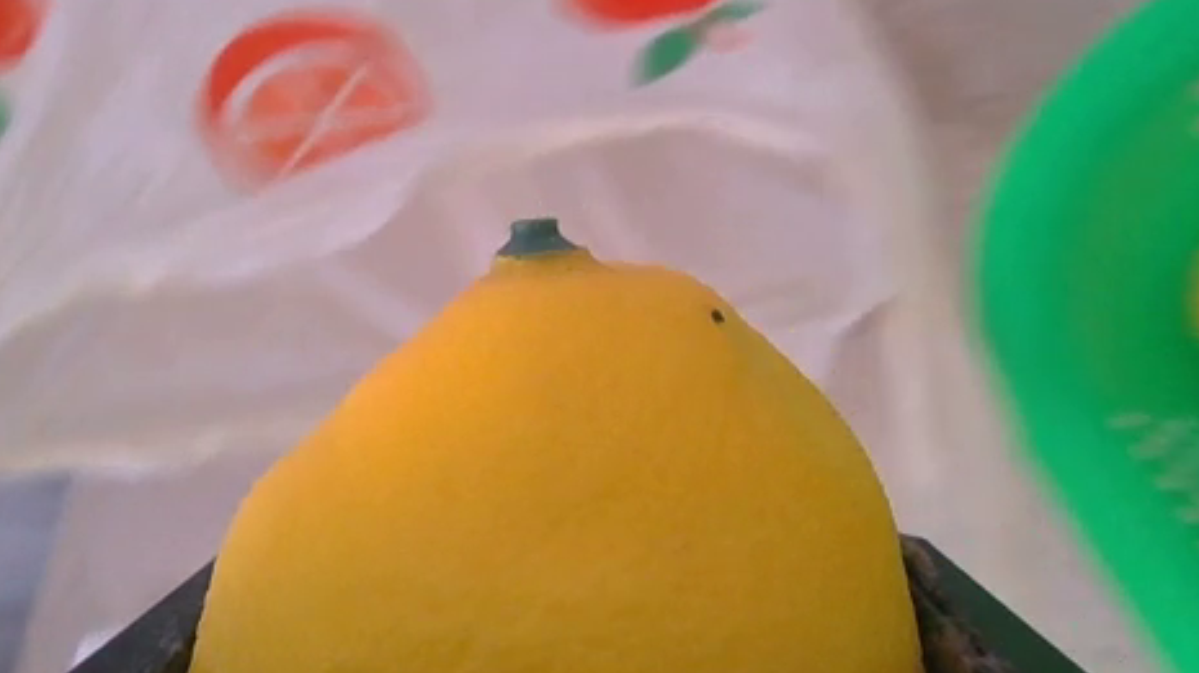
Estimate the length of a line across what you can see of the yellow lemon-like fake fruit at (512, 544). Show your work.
True size: about 5.5 cm
Edge pixels: (225, 544), (898, 544)
Apparent size = 898 - 225 = 673 px
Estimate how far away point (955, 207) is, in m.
0.334
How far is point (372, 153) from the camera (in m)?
0.265
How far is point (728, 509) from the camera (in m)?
0.076
